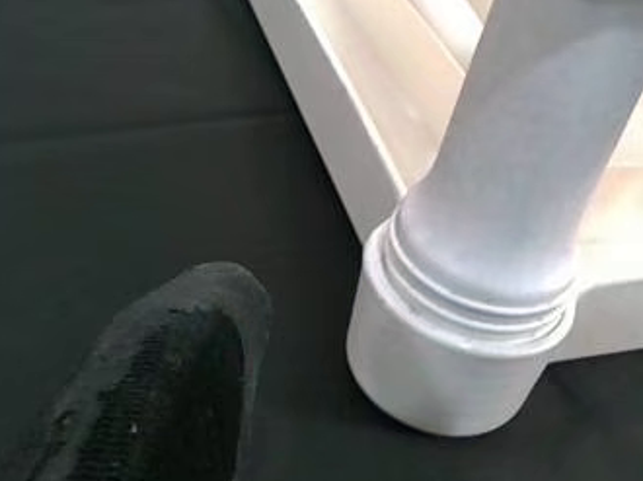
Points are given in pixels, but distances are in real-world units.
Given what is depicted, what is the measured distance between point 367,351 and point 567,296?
0.055 meters

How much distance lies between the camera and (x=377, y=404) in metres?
0.224

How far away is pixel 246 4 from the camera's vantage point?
0.397 metres

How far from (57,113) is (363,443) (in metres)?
0.174

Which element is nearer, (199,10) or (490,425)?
(490,425)

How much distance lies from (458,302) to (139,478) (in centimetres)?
13.3

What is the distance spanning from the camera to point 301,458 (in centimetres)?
20.8

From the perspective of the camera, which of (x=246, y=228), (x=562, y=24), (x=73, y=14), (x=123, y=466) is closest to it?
(x=123, y=466)

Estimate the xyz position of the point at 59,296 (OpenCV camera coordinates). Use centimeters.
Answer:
(-7.4, 1.6, 23.7)

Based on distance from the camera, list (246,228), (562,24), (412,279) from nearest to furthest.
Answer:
(562,24) < (412,279) < (246,228)

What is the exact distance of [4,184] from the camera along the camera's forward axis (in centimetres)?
27.1

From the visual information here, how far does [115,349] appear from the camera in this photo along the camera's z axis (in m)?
0.077

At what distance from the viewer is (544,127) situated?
16.1 cm

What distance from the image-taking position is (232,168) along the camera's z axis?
0.297 meters

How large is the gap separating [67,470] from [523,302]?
14.1cm

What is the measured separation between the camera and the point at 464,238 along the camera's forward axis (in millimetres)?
184

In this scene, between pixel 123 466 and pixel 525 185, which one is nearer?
pixel 123 466

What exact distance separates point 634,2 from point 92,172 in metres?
0.198

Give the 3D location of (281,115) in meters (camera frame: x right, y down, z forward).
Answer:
(-0.016, -0.051, 0.329)

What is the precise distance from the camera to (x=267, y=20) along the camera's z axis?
0.358m

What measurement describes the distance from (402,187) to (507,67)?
0.078 meters

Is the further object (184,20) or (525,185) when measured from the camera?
(184,20)

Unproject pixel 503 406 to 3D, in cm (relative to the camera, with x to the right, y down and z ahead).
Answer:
(4.9, 4.5, 21.2)
